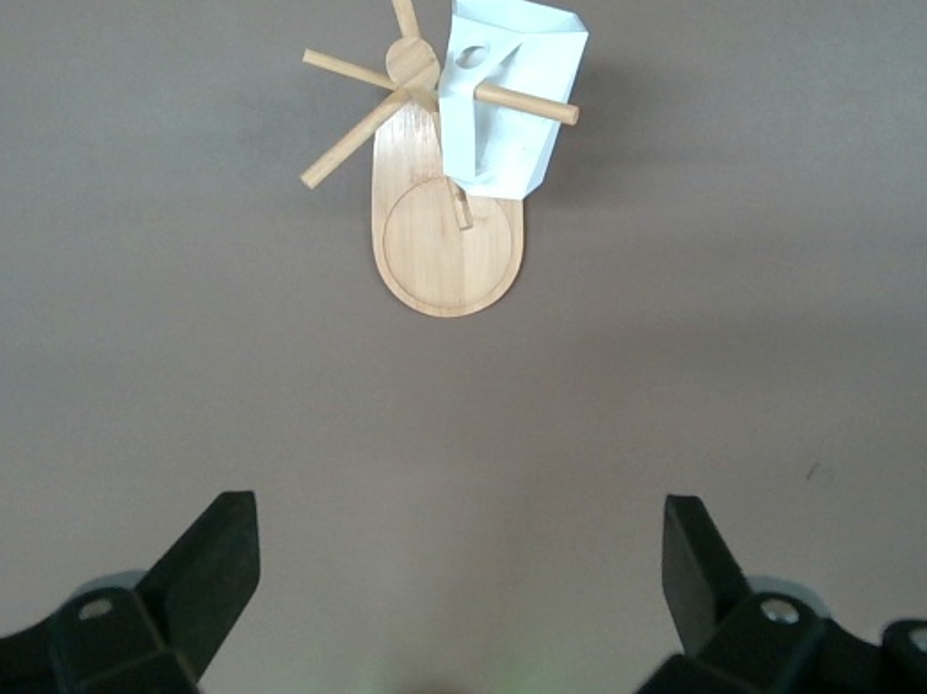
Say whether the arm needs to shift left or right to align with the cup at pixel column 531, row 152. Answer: Right
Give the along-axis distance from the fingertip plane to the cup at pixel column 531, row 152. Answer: 26.7 centimeters
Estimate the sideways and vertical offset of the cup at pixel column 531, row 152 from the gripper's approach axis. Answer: Right 2.6 centimeters / up 11.5 centimeters
